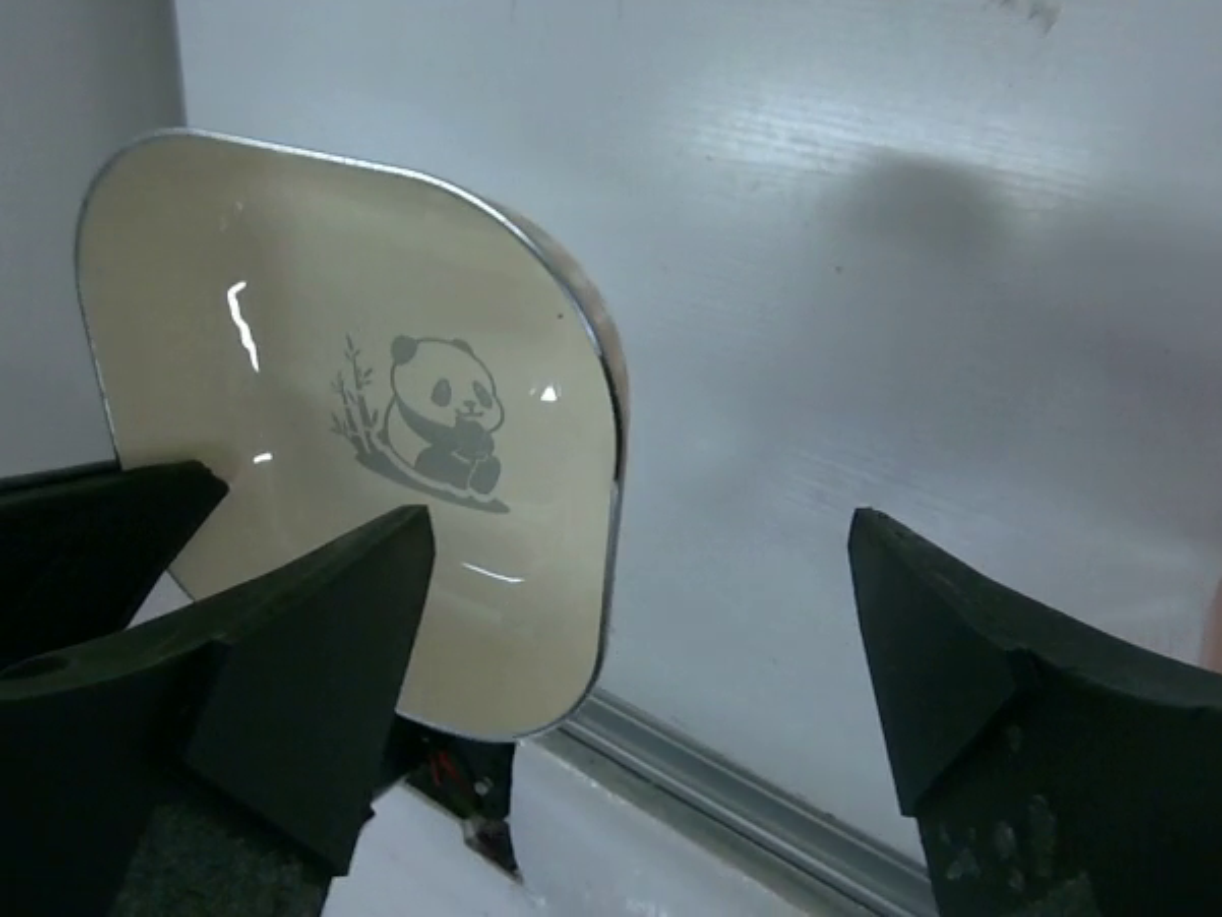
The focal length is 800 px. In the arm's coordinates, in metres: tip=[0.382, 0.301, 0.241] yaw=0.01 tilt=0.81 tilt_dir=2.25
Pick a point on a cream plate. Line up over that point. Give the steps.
Cream plate: at (354, 336)
Going straight down, the gripper lands at: (951, 354)
Offset right in the picture ≈ -0.099 m
Offset up in the picture ≈ 0.025 m
Picture right, in the arm's axes = (cos(yaw), sin(yaw)) = (cos(0.01), sin(0.01)) = (1.000, 0.010)
Picture up, in the arm's axes = (-sin(yaw), cos(yaw)) = (-0.010, 1.000)
Move = offset right × picture right + offset up × picture up = -0.099 × (1.000, 0.010) + 0.025 × (-0.010, 1.000) = (-0.099, 0.024) m
New position = tip + move = (0.382, 0.301) + (-0.099, 0.024) = (0.283, 0.325) m
Length of the move = √((-0.099)² + 0.024²) = 0.102 m
Already lined up (within 0.02 m)? 0.102 ≥ 0.02, so no
